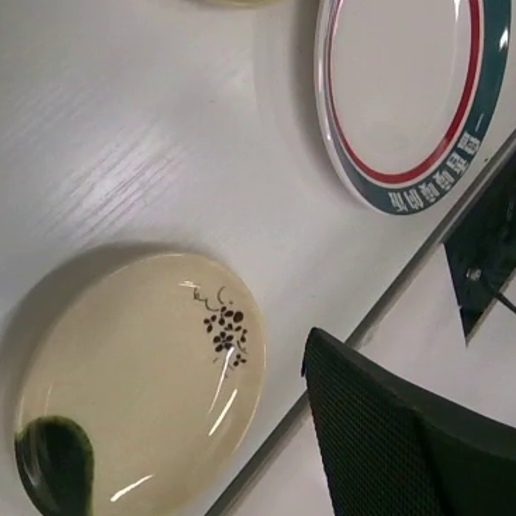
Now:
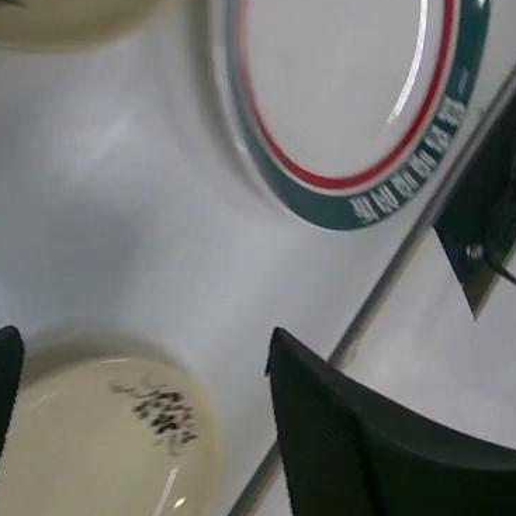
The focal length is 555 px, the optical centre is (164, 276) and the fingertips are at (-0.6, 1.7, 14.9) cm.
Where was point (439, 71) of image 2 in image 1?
[463, 105]
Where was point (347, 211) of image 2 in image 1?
[387, 199]
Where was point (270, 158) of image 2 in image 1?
[340, 140]
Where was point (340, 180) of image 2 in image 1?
[383, 175]
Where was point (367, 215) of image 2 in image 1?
[400, 207]
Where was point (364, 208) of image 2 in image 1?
[398, 201]
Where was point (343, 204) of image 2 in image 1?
[384, 193]
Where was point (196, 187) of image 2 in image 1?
[278, 147]
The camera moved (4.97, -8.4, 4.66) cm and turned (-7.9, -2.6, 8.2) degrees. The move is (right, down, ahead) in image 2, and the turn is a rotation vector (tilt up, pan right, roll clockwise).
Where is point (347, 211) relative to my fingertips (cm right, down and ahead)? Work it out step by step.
Same point in image 1: (387, 199)
Lens distortion: small
Without the rotation = (387, 199) rotated by (7.9, 2.6, -8.2) degrees = (405, 82)
Disparity in y = 82 - 211 = -129 px
Pixels from centre = 82 - 276 = -194 px
Depth = (focal length * move down - pixels from centre * move ahead) / disparity = (555 * (-8.4) - (-194) * 4.66) / (-129) = (-4662 - (-904.04)) / (-129) = -3757.96 / (-129) = 29.1 cm
Right of the camera = (x - centre x) * depth / focal length = (347 - 164) * 29.1 / 555 = 9.6 cm
Down from the camera = (y - centre y) * depth / focal length = (211 - 276) * 29.1 / 555 = -3.4 cm
From the fingertips = (right, down, depth) - fingertips = (9.6, -3.4, 29.1) - (-0.6, 1.7, 14.9) = (10.2, -5.1, 14.2) cm
Would closing now pinch that exact spot? no
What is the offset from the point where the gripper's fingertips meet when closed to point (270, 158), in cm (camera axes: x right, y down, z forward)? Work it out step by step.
Same point in image 1: (340, 140)
Lens distortion: small
Without the rotation = (340, 140) rotated by (7.9, 2.6, -8.2) degrees = (349, 25)
Disparity in y = 25 - 158 = -133 px
Pixels from centre = 25 - 276 = -251 px
Depth = (focal length * move down - pixels from centre * move ahead) / disparity = (555 * (-8.4) - (-251) * 4.66) / (-133) = (-4662 - (-1169.66)) / (-133) = -3492.34 / (-133) = 26.3 cm
Right of the camera = (x - centre x) * depth / focal length = (270 - 164) * 26.3 / 555 = 5.0 cm
Down from the camera = (y - centre y) * depth / focal length = (158 - 276) * 26.3 / 555 = -5.6 cm
From the fingertips = (right, down, depth) - fingertips = (5.0, -5.6, 26.3) - (-0.6, 1.7, 14.9) = (5.6, -7.3, 11.4) cm
Would closing now pinch that exact spot? no
